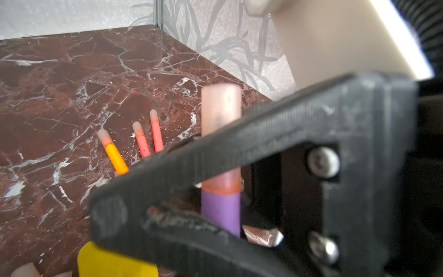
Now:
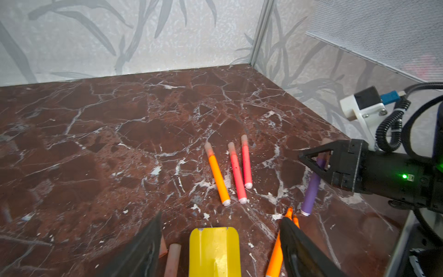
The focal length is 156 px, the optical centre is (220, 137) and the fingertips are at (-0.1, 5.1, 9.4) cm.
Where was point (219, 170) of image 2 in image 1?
[122, 160]
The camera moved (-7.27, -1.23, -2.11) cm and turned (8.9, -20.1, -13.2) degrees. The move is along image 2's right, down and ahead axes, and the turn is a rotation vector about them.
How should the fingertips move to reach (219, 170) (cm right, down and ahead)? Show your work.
Same point in image 1: (122, 160)
Lens distortion: small
Corrected for the turn = (122, 160) rotated by (-8.9, 20.1, 13.2) degrees = (180, 166)
Shift in x = 180 - 219 = -39 px
Pixels from centre = 180 - 220 = -40 px
Depth = (focal length * move right - pixels from centre * move ahead) / shift = (156 * (-7.27) - (-40) * (-2.11)) / (-39) = (-1134.12 - 84.4) / (-39) = -1218.52 / (-39) = 31.2 cm
Right of the camera: about -0.3 cm
Down from the camera: about 6.1 cm
From the fingertips = (right, down, depth) - fingertips = (-0.3, 6.1, 31.2) - (-0.1, 5.1, 9.4) = (-0.2, 1.0, 21.8) cm
Would the fingertips close on that exact spot? no
